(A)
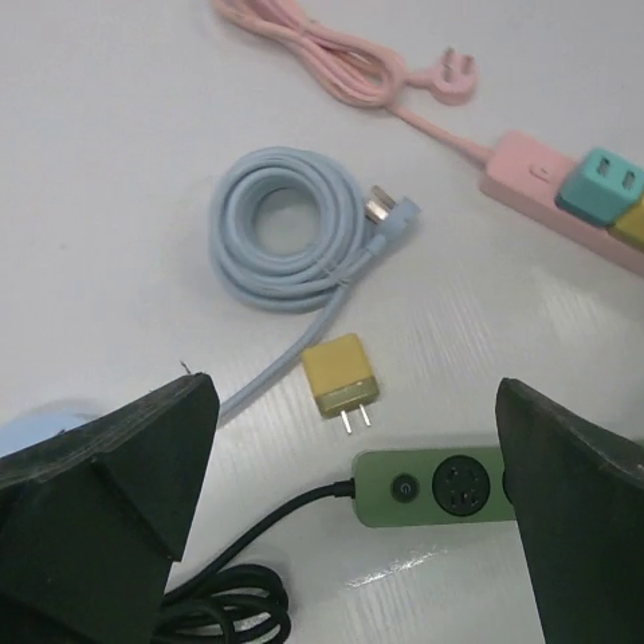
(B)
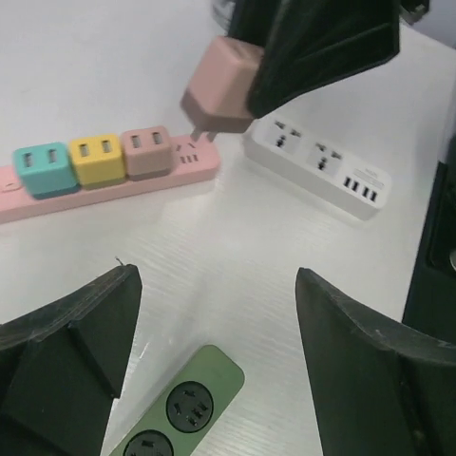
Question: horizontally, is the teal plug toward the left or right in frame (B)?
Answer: left

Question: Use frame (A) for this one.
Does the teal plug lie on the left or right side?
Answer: right

